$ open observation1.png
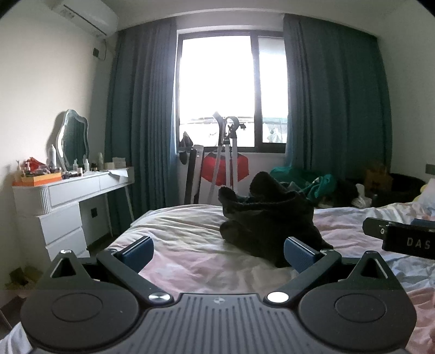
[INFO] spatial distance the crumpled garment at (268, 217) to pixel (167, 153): 1.67 m
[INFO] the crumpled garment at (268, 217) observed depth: 0.49 m
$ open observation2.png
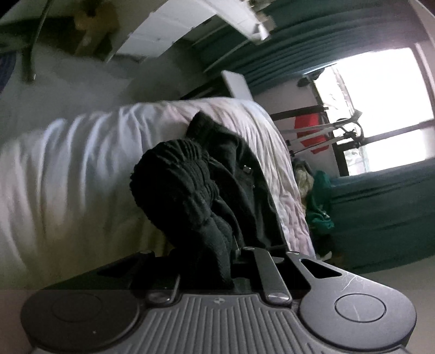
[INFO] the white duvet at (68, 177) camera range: 0.18 m
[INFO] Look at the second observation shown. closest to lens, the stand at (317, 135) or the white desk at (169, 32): the white desk
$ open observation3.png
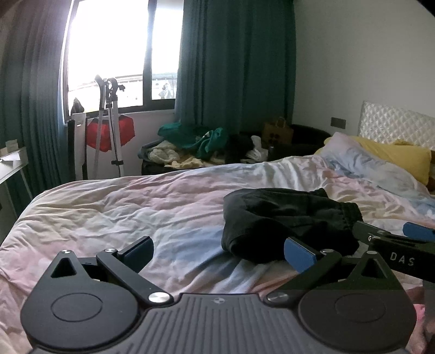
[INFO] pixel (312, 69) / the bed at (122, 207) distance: 2.18 m
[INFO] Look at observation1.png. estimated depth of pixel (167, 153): 1.97 m
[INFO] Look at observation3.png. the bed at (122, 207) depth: 0.57 m
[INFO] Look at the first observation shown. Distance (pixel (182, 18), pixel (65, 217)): 2.44 m
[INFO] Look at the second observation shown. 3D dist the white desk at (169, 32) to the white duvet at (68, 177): 1.17 m
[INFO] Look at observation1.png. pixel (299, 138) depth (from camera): 1.79 m
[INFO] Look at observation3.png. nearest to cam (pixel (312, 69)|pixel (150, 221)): pixel (150, 221)
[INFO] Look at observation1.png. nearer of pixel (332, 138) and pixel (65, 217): pixel (65, 217)
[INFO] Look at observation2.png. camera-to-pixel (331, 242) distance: 2.04 m
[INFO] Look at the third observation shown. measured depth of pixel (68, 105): 1.48 m
